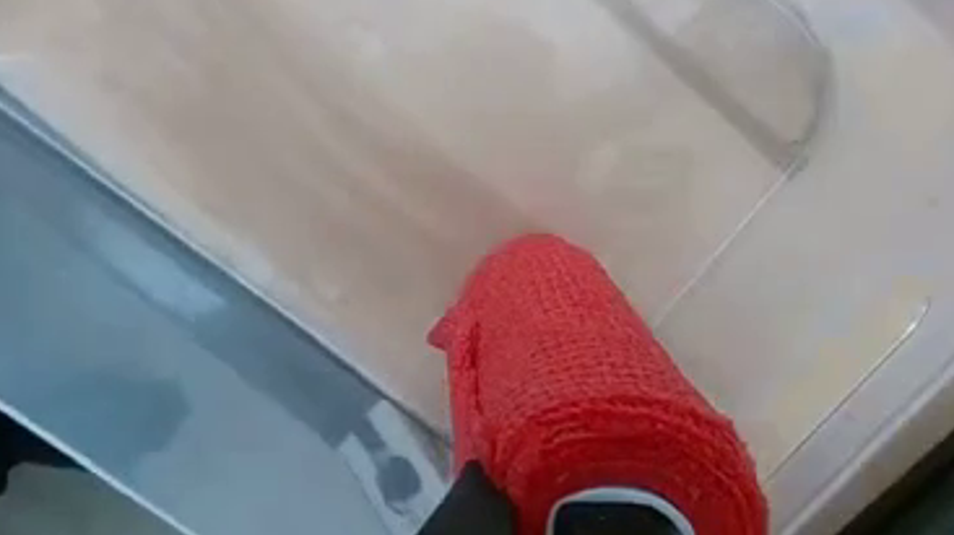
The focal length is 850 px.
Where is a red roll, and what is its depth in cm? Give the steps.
Position in the image: (580, 414)
Endpoints: (495, 481), (729, 421)
Apparent size = sqrt((729 - 495)**2 + (481 - 421)**2) = 242 px
True size ~ 2.7 cm
Distance from the camera = focal length * true size / apparent size = 850 * 2.7 / 242 = 9.5 cm
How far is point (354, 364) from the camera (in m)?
0.20
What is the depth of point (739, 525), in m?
0.09
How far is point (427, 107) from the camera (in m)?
0.18
